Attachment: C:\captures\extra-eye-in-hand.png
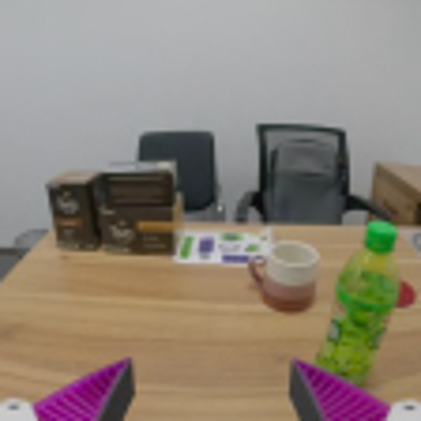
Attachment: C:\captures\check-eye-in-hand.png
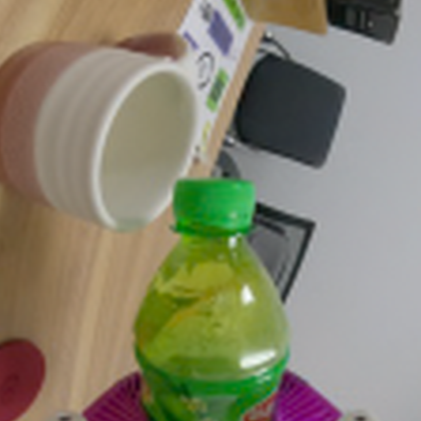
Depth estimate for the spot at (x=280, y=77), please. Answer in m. 1.17
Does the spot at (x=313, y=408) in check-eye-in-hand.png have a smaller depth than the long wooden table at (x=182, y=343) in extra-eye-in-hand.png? yep
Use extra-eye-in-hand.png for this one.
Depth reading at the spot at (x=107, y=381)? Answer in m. 0.11
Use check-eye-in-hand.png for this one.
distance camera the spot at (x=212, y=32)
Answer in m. 0.29
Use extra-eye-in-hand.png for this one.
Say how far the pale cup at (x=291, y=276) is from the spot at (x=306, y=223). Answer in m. 0.88
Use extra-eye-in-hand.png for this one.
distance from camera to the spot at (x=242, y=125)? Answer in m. 1.76
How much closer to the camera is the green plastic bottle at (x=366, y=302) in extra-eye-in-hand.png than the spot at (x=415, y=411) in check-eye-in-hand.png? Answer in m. 0.98
